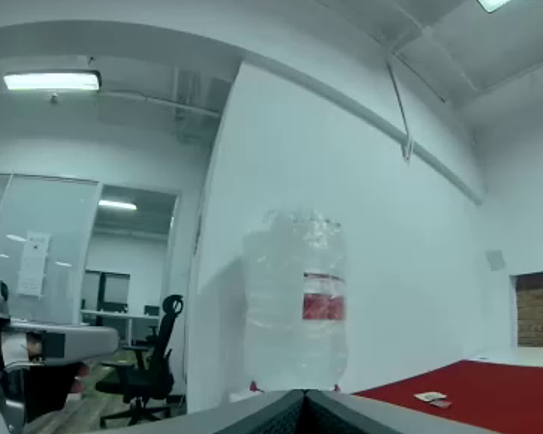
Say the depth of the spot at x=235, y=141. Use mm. About 789 mm from the camera.
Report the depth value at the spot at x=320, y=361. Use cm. Looks like 37.2 cm.
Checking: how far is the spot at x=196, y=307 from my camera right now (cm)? Its depth is about 57.9 cm.
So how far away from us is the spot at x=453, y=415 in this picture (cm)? The depth is 35.5 cm.
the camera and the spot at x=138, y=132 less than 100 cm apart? nope
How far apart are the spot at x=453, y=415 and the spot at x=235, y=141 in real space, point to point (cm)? Close to 111.5 cm.
